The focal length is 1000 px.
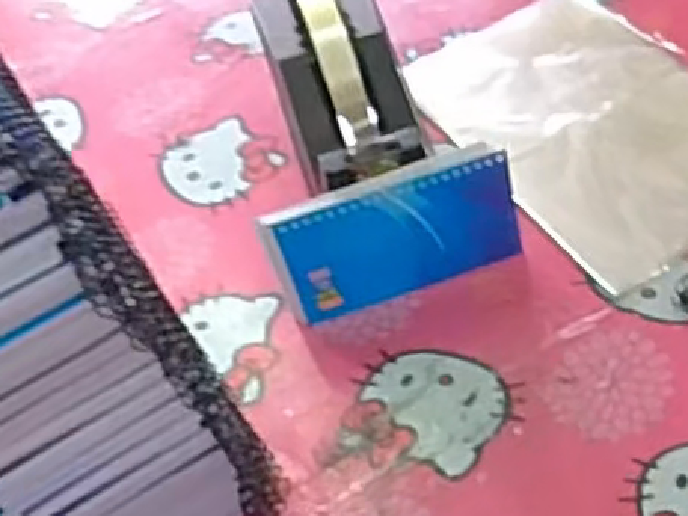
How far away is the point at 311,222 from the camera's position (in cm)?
54.4

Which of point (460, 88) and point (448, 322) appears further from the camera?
point (460, 88)

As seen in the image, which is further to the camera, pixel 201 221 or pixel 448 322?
pixel 201 221

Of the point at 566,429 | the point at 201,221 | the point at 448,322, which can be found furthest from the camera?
the point at 201,221

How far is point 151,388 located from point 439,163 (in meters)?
0.20

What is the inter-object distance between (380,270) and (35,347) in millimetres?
240

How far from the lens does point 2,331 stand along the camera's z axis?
1.185 ft

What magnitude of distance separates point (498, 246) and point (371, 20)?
167 millimetres

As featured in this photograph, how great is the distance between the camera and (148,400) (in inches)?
16.28

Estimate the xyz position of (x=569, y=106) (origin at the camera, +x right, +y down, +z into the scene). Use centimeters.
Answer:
(15.1, -10.2, 65.7)

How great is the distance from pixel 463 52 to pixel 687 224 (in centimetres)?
23.4

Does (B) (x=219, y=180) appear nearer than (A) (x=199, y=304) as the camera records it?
No

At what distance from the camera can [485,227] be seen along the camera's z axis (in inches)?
22.26

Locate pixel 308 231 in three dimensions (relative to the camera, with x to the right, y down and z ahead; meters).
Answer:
(-0.017, -0.015, 0.552)

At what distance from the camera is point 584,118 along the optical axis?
0.64m

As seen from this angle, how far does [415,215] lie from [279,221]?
7.3 cm

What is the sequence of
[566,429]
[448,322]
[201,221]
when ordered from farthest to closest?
[201,221]
[448,322]
[566,429]

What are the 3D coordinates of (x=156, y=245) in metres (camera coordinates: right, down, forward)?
(-0.112, -0.009, 0.659)

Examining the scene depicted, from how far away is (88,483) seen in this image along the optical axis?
42.6 centimetres

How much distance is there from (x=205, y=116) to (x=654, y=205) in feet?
1.08

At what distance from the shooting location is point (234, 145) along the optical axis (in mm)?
711

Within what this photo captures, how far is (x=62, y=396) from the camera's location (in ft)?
1.29

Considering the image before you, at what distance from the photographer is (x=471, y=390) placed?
537mm
